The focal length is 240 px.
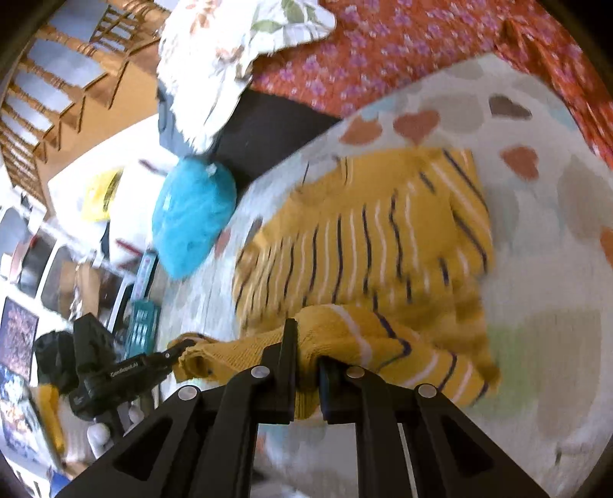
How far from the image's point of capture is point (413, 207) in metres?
0.249

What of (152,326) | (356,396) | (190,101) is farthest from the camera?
(152,326)

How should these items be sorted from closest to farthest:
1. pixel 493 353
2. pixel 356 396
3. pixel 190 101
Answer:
1. pixel 356 396
2. pixel 493 353
3. pixel 190 101

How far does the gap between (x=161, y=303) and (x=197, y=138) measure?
592mm

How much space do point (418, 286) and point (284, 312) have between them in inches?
7.30

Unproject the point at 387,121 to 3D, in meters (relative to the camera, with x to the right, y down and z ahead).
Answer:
(0.159, -0.268, 0.364)

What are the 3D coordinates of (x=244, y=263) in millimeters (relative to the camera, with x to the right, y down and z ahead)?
(-112, 0, 447)

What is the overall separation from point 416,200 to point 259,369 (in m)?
0.252

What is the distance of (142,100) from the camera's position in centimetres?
51.6

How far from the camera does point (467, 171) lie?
8.36 inches

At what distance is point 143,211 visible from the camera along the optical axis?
28.92 inches

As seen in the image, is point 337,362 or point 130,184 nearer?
point 337,362

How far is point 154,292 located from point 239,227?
1.584ft

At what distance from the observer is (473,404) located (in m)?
0.140

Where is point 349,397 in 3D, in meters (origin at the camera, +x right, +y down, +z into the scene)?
(0.016, 0.046, 0.071)

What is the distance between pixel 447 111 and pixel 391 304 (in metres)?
0.331

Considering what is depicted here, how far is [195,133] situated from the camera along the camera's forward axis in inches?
17.71

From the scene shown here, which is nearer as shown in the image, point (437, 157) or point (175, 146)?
point (437, 157)

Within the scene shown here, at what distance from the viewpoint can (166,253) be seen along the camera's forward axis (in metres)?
0.653

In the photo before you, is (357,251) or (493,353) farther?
(357,251)

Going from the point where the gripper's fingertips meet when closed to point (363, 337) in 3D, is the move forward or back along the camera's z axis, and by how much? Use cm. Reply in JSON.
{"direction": "back", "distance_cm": 2.8}

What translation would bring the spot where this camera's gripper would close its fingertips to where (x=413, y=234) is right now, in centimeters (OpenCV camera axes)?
(12.1, -6.8, 10.9)

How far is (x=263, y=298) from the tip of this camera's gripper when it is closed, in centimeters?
25.1

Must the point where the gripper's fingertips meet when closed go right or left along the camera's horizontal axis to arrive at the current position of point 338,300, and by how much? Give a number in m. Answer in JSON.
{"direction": "right", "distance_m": 0.041}

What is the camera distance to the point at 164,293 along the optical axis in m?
0.764

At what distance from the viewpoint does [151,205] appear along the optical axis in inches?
29.41

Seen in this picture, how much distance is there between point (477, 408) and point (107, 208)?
1165 millimetres
